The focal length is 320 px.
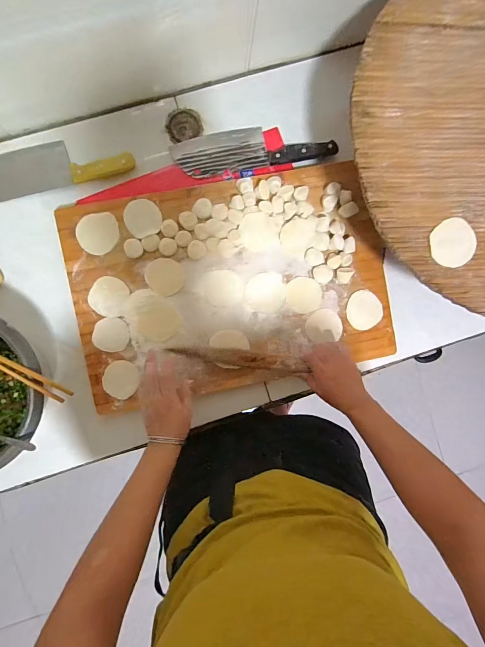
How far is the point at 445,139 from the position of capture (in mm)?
483

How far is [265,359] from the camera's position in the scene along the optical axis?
1.784 feet

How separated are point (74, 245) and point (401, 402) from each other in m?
1.29

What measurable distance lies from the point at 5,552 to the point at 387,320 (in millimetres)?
1744

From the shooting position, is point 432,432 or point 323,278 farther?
point 432,432

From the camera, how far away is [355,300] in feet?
2.00

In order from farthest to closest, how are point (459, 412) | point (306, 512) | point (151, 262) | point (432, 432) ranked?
point (459, 412) → point (432, 432) → point (151, 262) → point (306, 512)

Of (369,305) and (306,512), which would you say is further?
(369,305)

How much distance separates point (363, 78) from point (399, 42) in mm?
76

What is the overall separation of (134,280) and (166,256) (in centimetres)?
7.2

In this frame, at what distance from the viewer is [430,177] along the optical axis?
478 mm

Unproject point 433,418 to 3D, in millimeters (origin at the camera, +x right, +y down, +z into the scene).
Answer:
(814, 406, 1382)

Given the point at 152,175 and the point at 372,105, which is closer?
the point at 372,105

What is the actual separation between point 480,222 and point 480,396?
1226 millimetres

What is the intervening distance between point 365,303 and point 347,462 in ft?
1.00

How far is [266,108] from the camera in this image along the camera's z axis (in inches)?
24.03

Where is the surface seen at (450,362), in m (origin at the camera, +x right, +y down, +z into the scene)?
(0.884, 0.167, 1.391)

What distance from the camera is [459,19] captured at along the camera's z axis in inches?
19.29

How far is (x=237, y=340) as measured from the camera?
58.3 centimetres

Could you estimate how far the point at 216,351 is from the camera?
1.787 ft

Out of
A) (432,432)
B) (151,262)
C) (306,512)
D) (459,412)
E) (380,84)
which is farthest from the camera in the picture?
(459,412)

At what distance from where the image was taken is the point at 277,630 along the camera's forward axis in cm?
20.8

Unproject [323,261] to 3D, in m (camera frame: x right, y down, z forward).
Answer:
(0.148, -0.113, 0.600)
